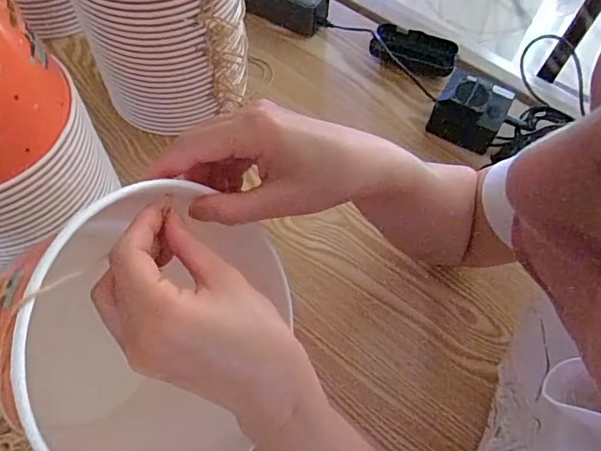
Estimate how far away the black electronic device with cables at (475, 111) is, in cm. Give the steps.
Edge pixels: (484, 79), (456, 145)
Actual span: about 8.5 cm
Apparent span = sqrt((484 - 456)^2 + (145 - 79)^2) = 72 px
Focal length: about 490 px
Distance = focal length * actual span / apparent span = 490 * 8.5 / 72 = 57.8 cm
